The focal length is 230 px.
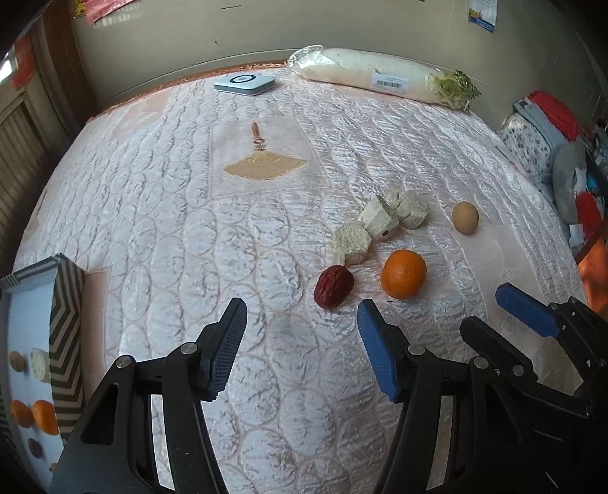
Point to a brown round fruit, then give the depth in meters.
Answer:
(464, 216), 0.164 meters

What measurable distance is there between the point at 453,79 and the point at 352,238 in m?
0.365

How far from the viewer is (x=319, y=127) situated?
24.3 cm

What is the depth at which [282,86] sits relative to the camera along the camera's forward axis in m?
0.307

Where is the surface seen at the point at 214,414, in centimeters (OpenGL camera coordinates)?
(-5.2, -9.9, -10.8)

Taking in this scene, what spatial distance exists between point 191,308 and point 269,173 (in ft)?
0.433

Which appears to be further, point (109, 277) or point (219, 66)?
point (219, 66)

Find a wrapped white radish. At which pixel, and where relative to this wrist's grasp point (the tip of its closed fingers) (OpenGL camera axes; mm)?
(379,77), offset (121, 295, -142)

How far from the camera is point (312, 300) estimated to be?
0.147m

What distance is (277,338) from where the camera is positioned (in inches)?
5.28

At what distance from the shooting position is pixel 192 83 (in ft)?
1.101

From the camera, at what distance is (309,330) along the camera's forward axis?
5.39 inches

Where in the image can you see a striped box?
[64, 304]

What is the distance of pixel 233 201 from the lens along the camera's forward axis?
185 mm

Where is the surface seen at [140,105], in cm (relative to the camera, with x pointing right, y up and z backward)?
(-31.3, 28.0, -31.1)

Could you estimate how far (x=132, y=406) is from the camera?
4.4cm

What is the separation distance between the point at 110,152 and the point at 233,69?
305 millimetres

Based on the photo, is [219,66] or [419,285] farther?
[219,66]

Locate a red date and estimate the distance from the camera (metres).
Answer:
[334,286], 0.134 metres

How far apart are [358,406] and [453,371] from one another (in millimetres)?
73
